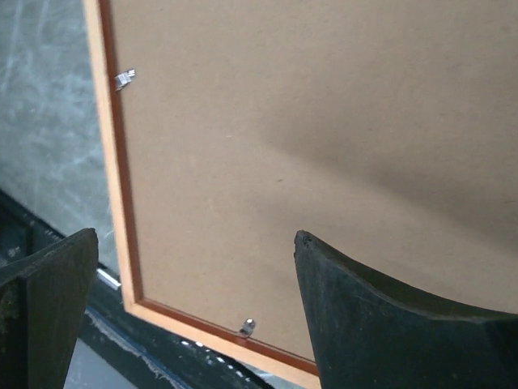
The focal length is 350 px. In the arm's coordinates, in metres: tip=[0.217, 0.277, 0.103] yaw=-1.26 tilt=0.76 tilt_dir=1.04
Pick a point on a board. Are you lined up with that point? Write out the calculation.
Board: at (337, 119)
Spot straight below the gripper: (273, 186)
Gap right in the image ≈ 0.034 m
Gap up in the image ≈ 0.043 m
Image right, in the arm's axes = (cos(yaw), sin(yaw)) = (cos(-1.26), sin(-1.26)) = (0.306, -0.952)
Image up, in the arm's axes = (-sin(yaw), cos(yaw)) = (0.952, 0.306)
Move = gap right × image right + gap up × image up = 0.034 × (0.306, -0.952) + 0.043 × (0.952, 0.306) = (0.051, -0.019) m
New position = tip + move = (0.217, 0.277) + (0.051, -0.019) = (0.268, 0.258) m
Length of the move = √(0.051² + (-0.019)²) = 0.054 m
Lined up (within 0.02 m)? 0.054 ≥ 0.02, so no
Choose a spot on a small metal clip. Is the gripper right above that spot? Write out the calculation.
Small metal clip: at (125, 77)
Spot straight below the gripper: (273, 186)
Gap right in the image ≈ -0.114 m
Gap up in the image ≈ 0.063 m
Image right, in the arm's axes = (cos(yaw), sin(yaw)) = (cos(-1.26), sin(-1.26)) = (0.306, -0.952)
Image up, in the arm's axes = (-sin(yaw), cos(yaw)) = (0.952, 0.306)
Move = gap right × image right + gap up × image up = -0.114 × (0.306, -0.952) + 0.063 × (0.952, 0.306) = (0.025, 0.128) m
New position = tip + move = (0.217, 0.277) + (0.025, 0.128) = (0.242, 0.405) m
Length of the move = √(0.025² + 0.128²) = 0.130 m
Lined up (within 0.02 m)? 0.130 ≥ 0.02, so no
